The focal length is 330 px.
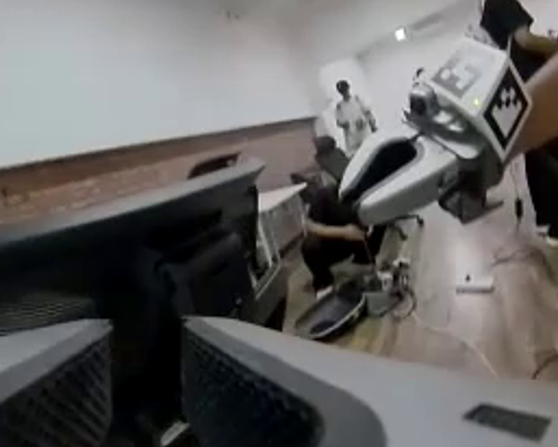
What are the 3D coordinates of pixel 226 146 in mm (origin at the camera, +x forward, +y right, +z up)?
(3452, -530, 820)

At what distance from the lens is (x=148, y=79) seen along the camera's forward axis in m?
2.392

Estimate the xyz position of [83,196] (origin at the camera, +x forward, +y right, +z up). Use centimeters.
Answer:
(186.9, -124.9, 14.2)

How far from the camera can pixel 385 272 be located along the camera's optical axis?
2.564 m

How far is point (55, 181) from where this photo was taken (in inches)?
66.47

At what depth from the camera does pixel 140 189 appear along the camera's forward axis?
2324mm

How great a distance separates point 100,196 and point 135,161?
0.459m

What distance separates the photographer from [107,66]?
2014 millimetres

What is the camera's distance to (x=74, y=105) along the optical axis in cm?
174.8

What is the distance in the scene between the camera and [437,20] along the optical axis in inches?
189.71

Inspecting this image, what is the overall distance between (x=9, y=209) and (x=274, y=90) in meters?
3.906

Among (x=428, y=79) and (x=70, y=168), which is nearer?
(x=428, y=79)

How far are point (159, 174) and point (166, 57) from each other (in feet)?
3.752

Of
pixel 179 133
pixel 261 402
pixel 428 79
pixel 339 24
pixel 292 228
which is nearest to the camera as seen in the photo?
pixel 261 402

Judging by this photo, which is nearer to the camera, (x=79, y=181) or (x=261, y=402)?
(x=261, y=402)

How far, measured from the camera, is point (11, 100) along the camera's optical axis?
1.351m

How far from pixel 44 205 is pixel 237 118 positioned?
2393 mm

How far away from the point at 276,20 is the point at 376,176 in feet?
19.482

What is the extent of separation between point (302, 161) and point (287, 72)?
1474 millimetres

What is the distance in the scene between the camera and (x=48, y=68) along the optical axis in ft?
5.147

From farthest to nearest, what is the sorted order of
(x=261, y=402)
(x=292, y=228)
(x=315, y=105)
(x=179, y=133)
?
1. (x=315, y=105)
2. (x=292, y=228)
3. (x=179, y=133)
4. (x=261, y=402)

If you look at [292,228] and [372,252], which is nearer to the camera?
[372,252]

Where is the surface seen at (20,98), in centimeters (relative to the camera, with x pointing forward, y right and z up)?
(140.1, -147.6, 70.8)
